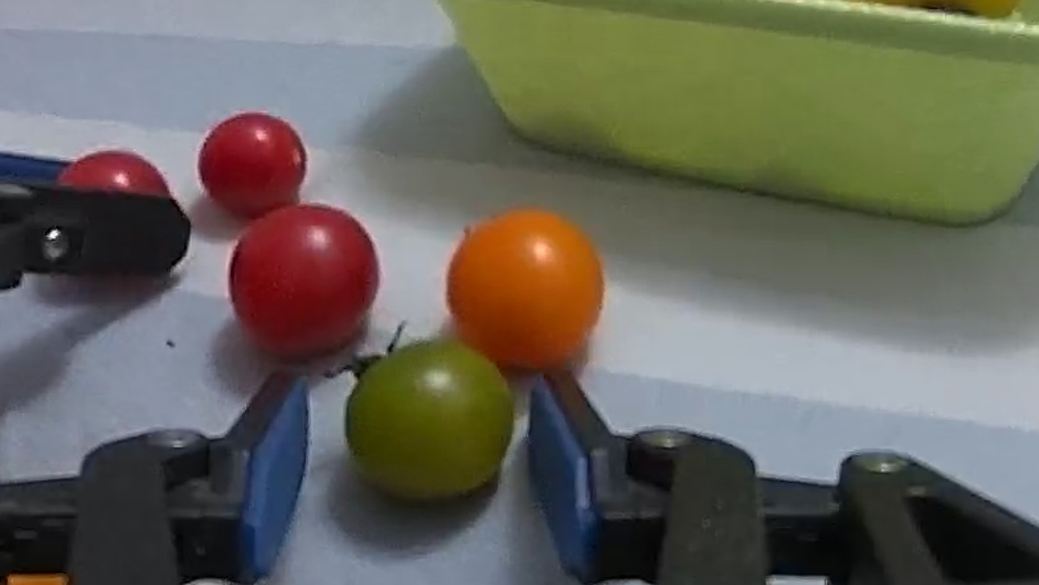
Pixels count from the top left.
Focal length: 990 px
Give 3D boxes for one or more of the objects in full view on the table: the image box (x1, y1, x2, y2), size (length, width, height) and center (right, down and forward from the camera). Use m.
1. green tomato: [345, 340, 515, 500]; [0.025, 0.012, 0.036]; [-0.013, 0.027, 0.155] m

